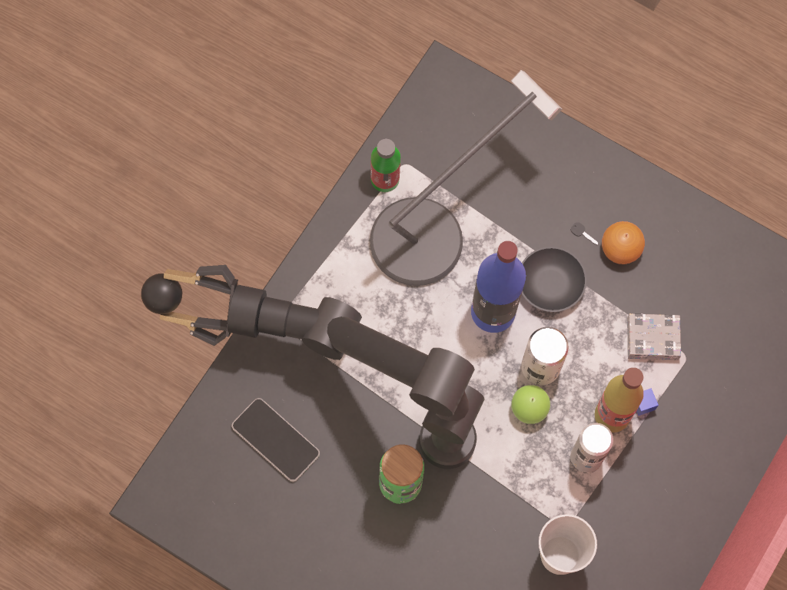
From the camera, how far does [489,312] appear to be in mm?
2737

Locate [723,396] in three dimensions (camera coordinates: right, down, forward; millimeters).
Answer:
(550, 168, 2807)

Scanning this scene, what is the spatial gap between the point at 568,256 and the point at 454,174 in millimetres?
250

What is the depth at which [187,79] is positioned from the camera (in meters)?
3.89

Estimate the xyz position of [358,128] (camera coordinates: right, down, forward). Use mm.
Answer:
(-80, -381, 3857)

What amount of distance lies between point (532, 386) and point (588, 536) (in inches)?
10.44

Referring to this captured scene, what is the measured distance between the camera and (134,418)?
3.63 m

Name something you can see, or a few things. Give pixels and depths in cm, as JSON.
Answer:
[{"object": "bowl", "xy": [553, 279], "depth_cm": 286.1}, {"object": "jar", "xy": [401, 474], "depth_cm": 261.2}]

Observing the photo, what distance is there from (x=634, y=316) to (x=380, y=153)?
1.653 ft

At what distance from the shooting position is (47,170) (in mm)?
3811

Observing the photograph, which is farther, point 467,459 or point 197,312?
point 197,312

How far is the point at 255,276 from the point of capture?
3.74 meters

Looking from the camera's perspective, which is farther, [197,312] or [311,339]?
[197,312]

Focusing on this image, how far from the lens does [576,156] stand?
294.1cm

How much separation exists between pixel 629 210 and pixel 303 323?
625mm

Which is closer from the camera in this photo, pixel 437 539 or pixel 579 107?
pixel 437 539

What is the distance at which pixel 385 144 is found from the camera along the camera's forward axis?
9.154ft

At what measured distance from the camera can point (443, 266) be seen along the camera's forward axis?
9.351 feet
